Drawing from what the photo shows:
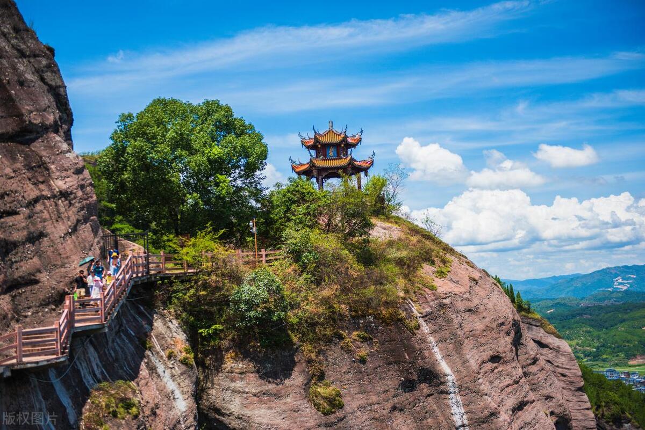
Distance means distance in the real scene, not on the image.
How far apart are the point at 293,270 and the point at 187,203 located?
701 centimetres

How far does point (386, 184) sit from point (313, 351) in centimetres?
1850

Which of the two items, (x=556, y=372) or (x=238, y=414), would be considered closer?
(x=238, y=414)

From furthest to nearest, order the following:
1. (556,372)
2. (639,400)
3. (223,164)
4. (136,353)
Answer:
1. (639,400)
2. (556,372)
3. (223,164)
4. (136,353)

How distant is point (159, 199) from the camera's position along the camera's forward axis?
3438 centimetres

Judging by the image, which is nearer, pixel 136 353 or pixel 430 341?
pixel 136 353

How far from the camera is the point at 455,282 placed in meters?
36.7

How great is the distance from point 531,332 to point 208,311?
27.7m

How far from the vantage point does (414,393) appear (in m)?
30.8

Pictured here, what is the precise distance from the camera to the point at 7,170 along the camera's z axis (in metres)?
20.9

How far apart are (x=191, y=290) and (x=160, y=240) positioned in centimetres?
808

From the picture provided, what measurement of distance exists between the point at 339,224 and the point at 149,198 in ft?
39.3

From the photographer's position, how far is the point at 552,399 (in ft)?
128

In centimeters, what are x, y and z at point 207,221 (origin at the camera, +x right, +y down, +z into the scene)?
(-653, 37, 3441)

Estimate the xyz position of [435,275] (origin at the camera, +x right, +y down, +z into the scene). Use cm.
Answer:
(682, 365, 3659)

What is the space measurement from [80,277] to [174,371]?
655 cm

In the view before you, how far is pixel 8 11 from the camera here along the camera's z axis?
2364 centimetres

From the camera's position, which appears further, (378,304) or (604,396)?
(604,396)

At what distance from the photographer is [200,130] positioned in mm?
35875

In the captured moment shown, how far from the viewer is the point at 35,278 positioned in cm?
2061

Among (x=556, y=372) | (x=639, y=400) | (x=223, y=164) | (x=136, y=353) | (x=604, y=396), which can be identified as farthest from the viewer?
(x=639, y=400)

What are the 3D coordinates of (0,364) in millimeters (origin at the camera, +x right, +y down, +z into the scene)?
(-8925, 4145, 16766)

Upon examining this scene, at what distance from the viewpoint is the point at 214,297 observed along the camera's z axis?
1142 inches
